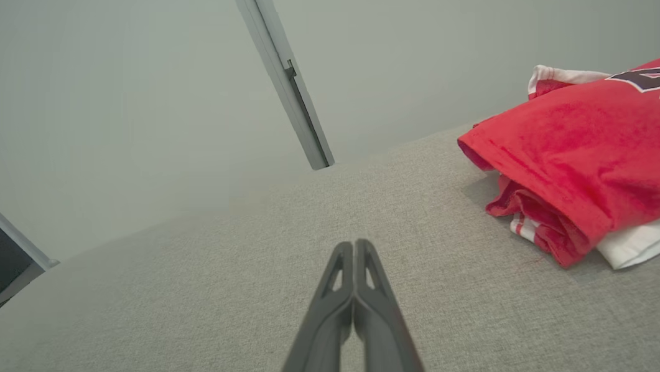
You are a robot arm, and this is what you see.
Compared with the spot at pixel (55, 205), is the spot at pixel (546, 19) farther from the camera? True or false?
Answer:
false
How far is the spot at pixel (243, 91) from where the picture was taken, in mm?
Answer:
767
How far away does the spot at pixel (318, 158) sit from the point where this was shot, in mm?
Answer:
846
